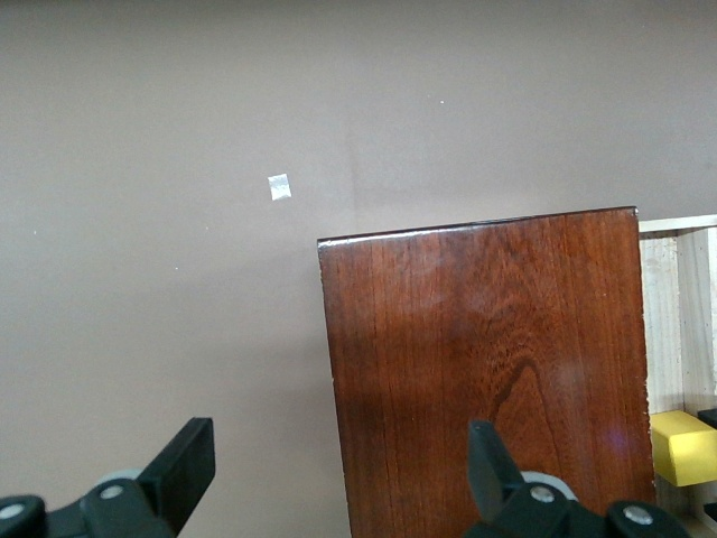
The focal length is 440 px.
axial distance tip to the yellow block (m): 0.234
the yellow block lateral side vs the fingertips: right
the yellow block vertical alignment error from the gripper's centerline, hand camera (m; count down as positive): 0.118
